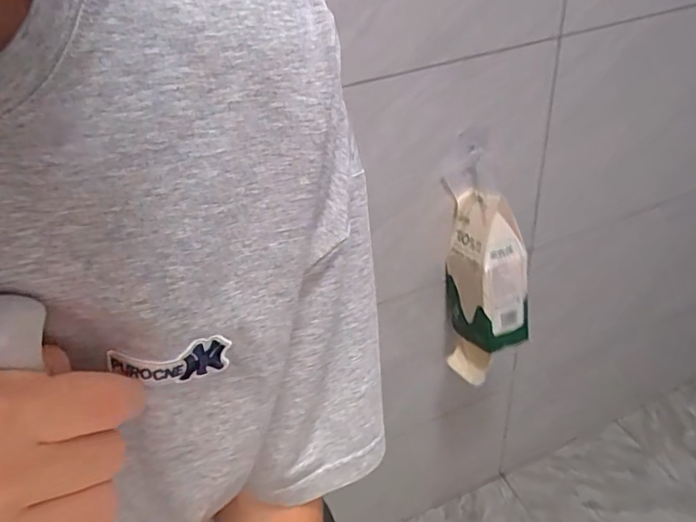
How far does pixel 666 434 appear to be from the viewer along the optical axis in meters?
1.599

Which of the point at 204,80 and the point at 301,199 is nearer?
the point at 204,80

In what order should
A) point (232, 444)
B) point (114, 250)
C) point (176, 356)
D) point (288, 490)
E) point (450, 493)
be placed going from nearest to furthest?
point (114, 250), point (176, 356), point (232, 444), point (288, 490), point (450, 493)

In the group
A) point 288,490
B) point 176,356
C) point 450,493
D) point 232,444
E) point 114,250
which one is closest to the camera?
point 114,250

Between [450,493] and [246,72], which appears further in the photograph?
[450,493]

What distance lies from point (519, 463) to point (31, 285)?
1657 mm

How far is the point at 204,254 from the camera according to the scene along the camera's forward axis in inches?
9.14

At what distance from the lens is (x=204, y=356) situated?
9.92 inches

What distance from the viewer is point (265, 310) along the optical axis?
0.262 metres

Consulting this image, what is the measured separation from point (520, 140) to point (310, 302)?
0.772 metres

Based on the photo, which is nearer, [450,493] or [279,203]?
[279,203]

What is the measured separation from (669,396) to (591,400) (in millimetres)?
237

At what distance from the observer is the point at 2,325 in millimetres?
185

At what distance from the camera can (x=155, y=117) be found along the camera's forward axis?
21.3 centimetres

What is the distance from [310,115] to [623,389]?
1814 mm

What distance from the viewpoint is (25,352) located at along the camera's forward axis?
186 mm

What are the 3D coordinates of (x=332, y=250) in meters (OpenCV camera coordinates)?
(-0.008, -0.005, 0.285)

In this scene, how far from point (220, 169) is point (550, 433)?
1680 mm

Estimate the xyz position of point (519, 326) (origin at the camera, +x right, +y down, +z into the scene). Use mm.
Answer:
(297, 114, 944)

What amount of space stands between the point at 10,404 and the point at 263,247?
0.380 ft

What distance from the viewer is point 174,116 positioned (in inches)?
8.54

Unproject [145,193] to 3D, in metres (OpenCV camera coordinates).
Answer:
(-0.080, -0.027, 0.214)

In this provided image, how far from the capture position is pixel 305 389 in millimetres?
314
